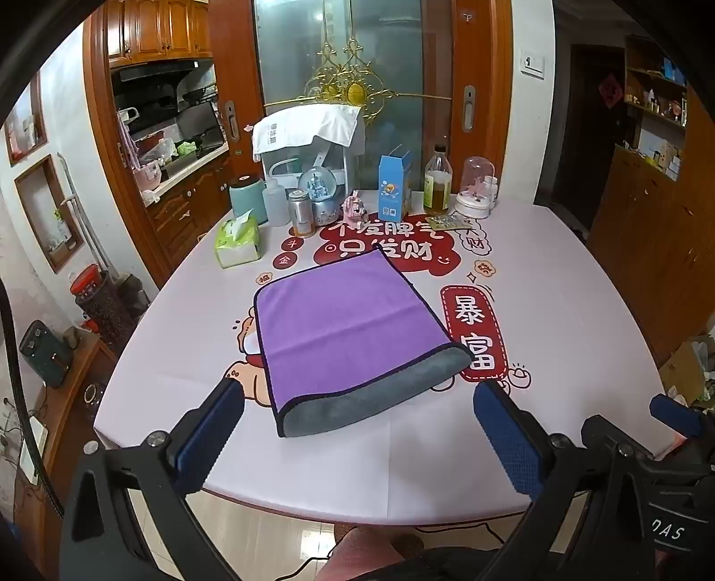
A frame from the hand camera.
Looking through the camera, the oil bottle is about 26 in away.
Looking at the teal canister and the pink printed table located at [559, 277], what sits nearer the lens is the pink printed table.
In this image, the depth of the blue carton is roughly 25 in.
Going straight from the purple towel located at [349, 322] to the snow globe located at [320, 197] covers 15 in.
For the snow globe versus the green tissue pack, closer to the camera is the green tissue pack.
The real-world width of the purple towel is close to 12 in.
